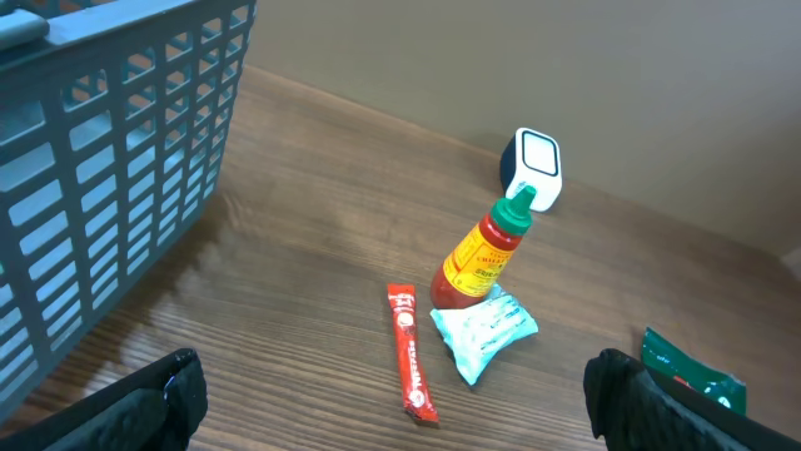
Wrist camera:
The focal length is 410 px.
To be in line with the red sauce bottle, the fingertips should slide 0.075 m to the right.
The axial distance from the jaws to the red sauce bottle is 0.299 m.
